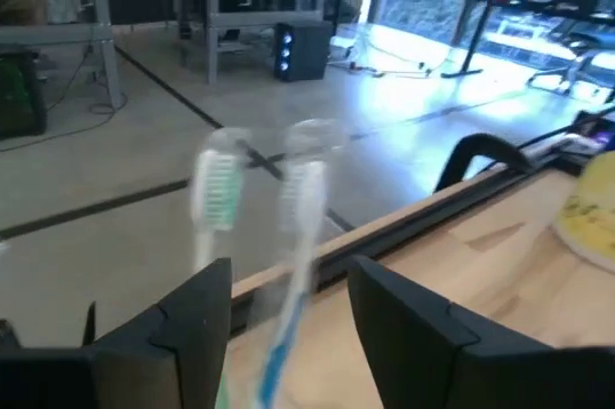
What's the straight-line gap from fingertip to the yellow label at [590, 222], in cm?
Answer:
41.0 centimeters
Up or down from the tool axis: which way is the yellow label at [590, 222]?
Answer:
down
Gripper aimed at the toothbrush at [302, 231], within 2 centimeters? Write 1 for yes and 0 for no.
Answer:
1
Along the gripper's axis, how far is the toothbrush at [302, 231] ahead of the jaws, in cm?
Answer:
4.1 centimeters
